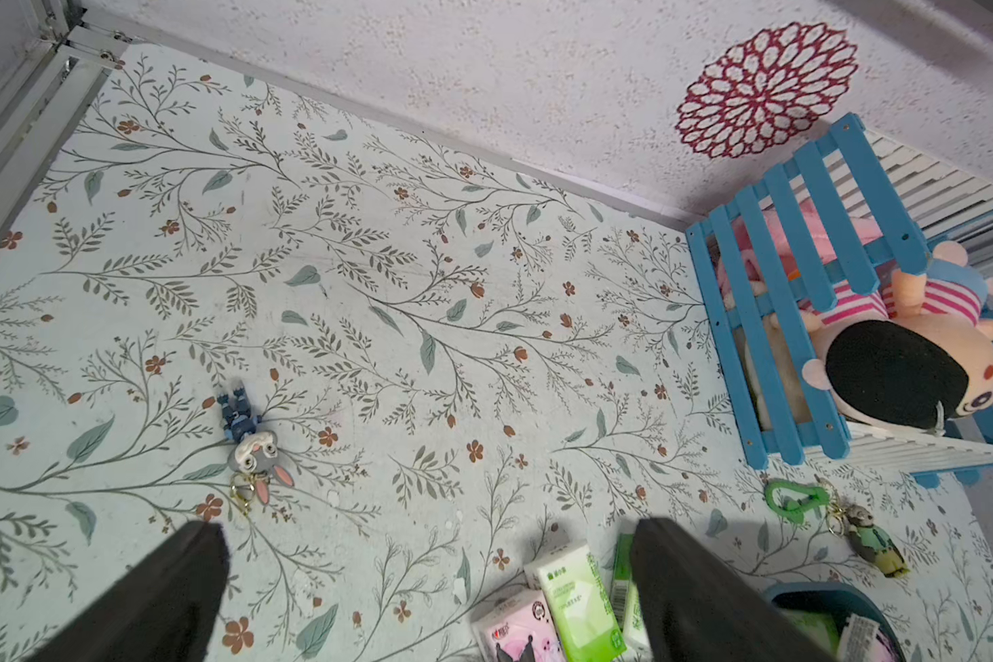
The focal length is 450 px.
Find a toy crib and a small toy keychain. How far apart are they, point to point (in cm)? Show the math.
Toy crib: pixel (859, 174), depth ≈ 44.9 cm
Small toy keychain: pixel (253, 460), depth ≈ 31.0 cm
Difference across the image ≈ 58.2 cm
Depth difference = 44.9 − 31.0 = 13.9 cm
Total distance = √(difference across the image² + depth difference²) = √(58.2² + 13.9²) = 59.8 cm
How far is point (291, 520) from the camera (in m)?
0.328
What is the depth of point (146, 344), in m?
0.345
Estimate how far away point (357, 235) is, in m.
0.453
